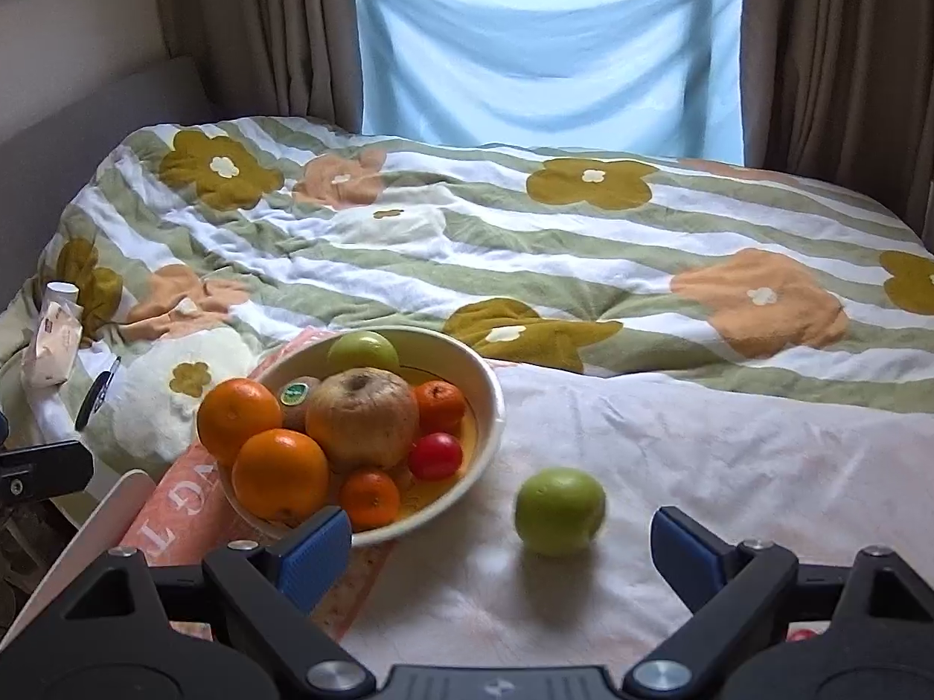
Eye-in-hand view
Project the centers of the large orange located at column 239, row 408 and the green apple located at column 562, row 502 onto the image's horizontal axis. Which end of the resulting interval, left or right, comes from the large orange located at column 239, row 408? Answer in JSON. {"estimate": "left"}
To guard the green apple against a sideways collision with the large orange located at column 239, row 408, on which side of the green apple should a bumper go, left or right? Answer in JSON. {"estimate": "left"}
